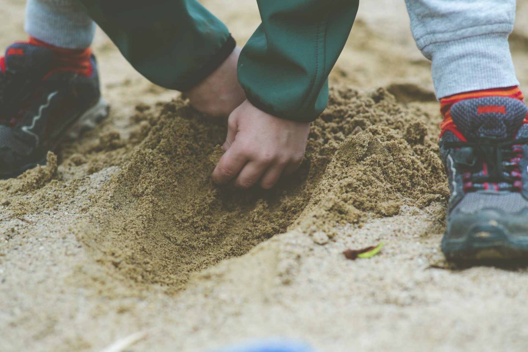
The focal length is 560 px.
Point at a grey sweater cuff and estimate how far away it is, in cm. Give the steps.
Pixel: (471, 64)
Opposite edges: (431, 67), (510, 60)
Apparent size = √((510 - 431)² + (67 - 60)²) = 79 px
True size ≈ 7.0 cm
Distance from the camera = focal length · true size / apparent size = 560 · 7.0 / 79 = 49.6 cm
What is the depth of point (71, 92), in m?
0.71
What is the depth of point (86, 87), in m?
0.73
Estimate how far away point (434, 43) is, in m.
0.51
